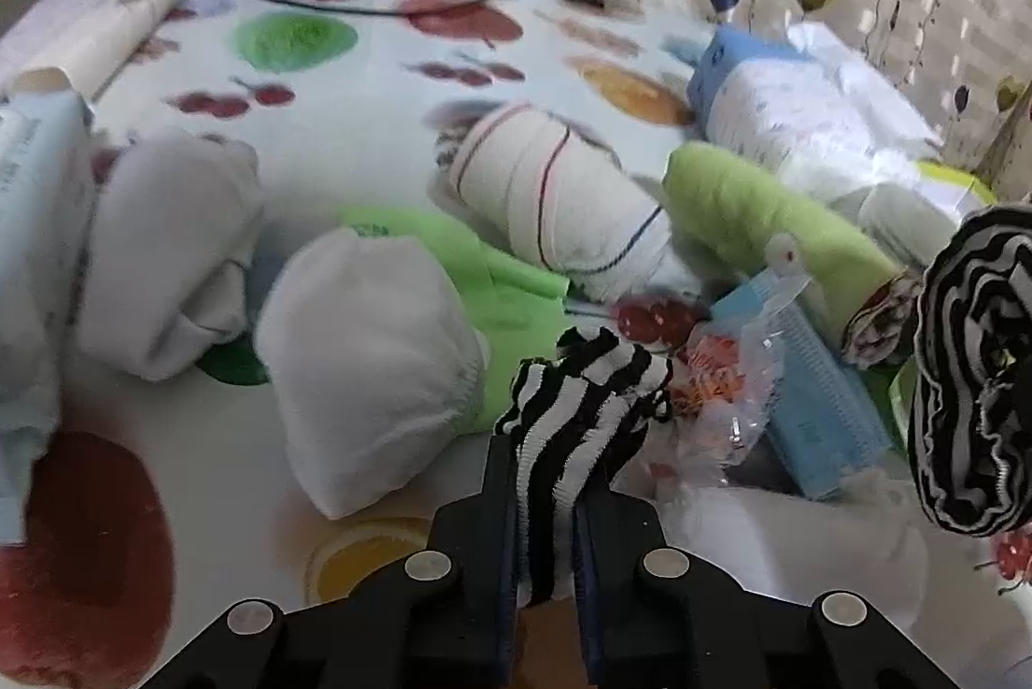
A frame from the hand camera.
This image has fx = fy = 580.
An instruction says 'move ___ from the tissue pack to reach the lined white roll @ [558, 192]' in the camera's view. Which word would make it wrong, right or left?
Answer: Right.
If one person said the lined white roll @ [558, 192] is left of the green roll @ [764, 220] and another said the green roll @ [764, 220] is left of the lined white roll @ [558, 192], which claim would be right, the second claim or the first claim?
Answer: The first claim.
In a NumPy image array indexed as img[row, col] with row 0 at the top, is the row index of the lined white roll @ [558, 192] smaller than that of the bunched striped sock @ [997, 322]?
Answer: Yes.
